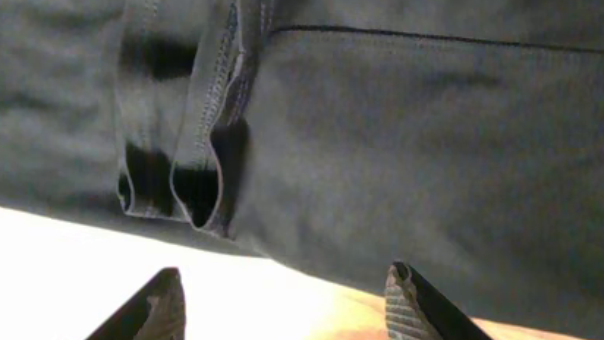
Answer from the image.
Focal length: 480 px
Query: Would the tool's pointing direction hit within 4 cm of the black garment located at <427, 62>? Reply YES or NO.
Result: NO
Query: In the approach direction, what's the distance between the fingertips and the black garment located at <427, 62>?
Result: 99 mm
